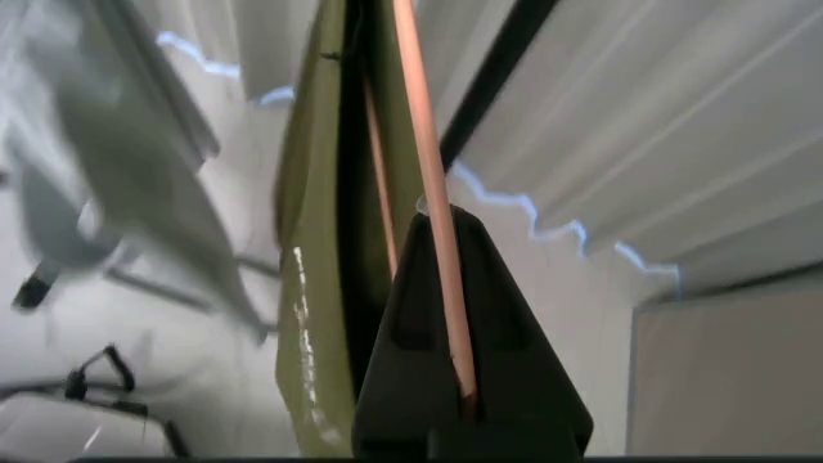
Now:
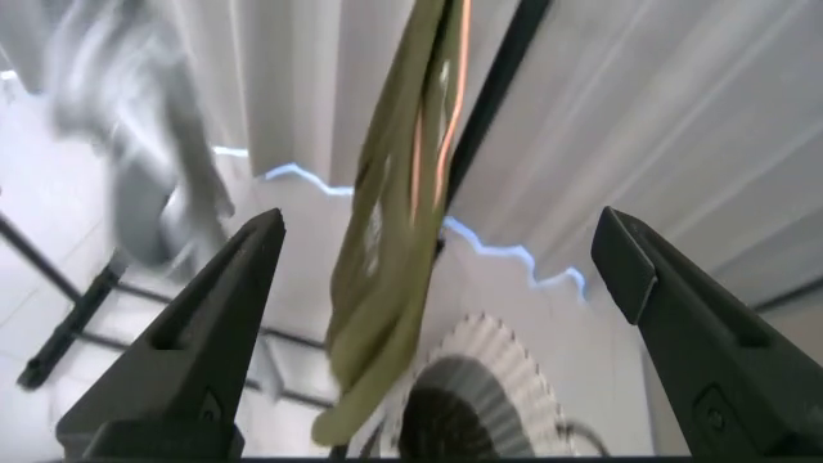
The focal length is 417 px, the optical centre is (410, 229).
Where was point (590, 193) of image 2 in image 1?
[605, 151]
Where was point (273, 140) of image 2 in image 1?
[265, 63]
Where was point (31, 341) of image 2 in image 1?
[22, 264]
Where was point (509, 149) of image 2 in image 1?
[523, 97]
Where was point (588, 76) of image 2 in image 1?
[621, 23]
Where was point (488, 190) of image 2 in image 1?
[495, 137]
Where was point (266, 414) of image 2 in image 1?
[255, 349]
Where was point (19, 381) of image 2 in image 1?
[16, 301]
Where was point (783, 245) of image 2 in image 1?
[801, 224]
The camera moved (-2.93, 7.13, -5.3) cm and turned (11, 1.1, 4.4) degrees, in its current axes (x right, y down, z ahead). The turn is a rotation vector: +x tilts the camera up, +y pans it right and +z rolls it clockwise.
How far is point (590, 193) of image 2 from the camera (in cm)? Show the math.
Match in image 1: (605, 151)
Lens distortion: small
Corrected for the turn = (605, 151) rotated by (-11, -1.1, -4.4) degrees = (588, 218)
Disparity in y = 218 - 193 = 25 px
Pixels from centre = 218 - 229 = -11 px
Depth = (focal length * move down - pixels from centre * move ahead) / disparity = (417 * 7.13 - (-11) * (-5.3)) / 25 = (2973.21 - 58.3) / 25 = 2914.91 / 25 = 116.6 cm
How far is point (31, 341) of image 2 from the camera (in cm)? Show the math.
Match in image 1: (22, 264)
Lens distortion: too large to triangulate
Depth by eye ≈ 99.7 cm
